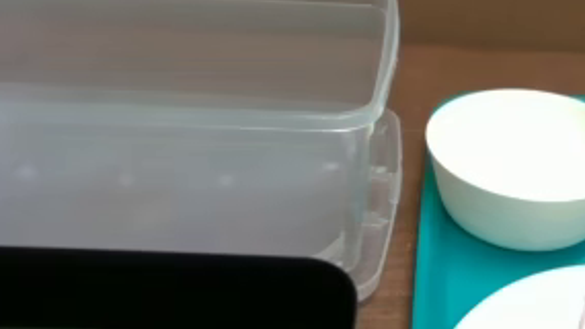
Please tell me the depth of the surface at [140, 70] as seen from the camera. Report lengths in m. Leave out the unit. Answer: 0.49
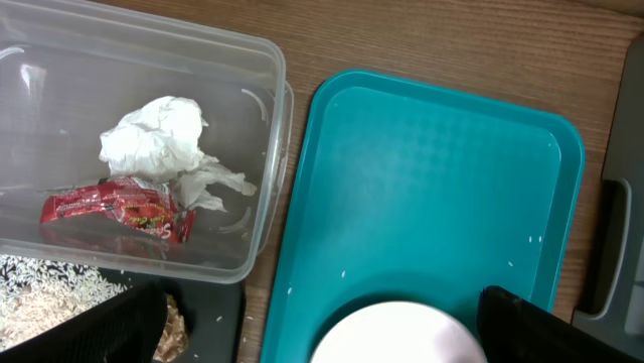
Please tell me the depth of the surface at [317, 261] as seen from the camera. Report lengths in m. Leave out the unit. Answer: 0.35
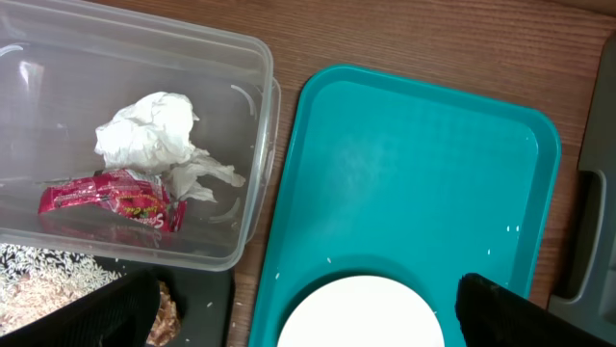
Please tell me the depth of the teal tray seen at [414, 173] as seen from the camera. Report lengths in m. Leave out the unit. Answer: 0.36
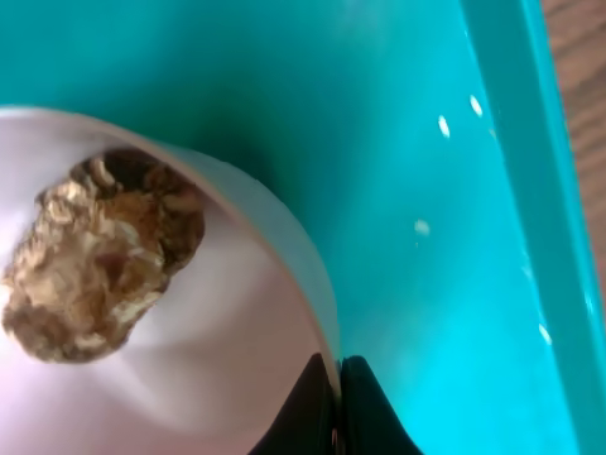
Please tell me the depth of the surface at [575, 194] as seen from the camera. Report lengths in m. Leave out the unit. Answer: 0.13
